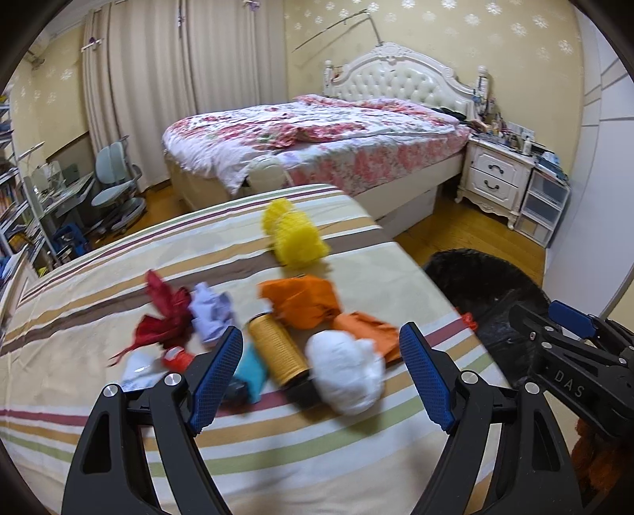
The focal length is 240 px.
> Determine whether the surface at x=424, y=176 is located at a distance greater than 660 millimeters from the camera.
yes
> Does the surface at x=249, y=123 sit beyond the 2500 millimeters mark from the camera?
no
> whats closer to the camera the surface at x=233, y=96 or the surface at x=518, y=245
the surface at x=518, y=245
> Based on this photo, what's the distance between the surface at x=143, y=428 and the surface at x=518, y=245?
1900 millimeters
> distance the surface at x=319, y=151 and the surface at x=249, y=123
722 millimeters
